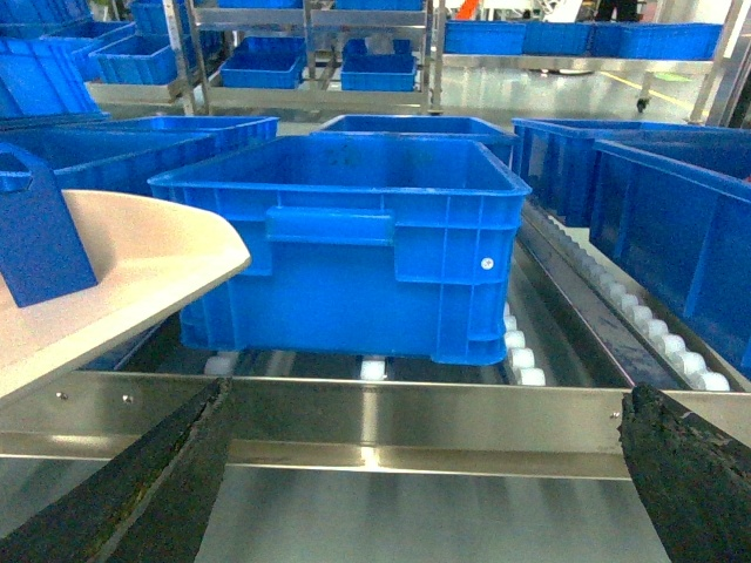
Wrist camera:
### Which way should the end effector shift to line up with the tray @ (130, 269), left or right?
left

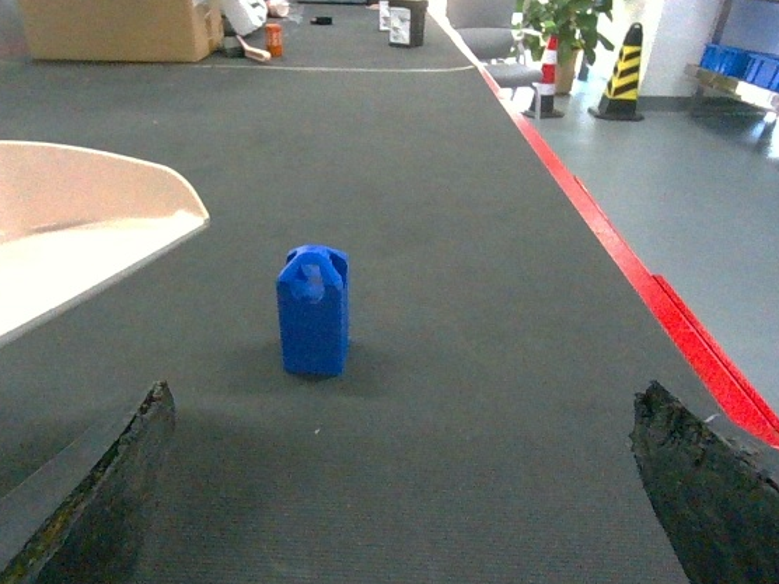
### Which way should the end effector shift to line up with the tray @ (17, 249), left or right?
left

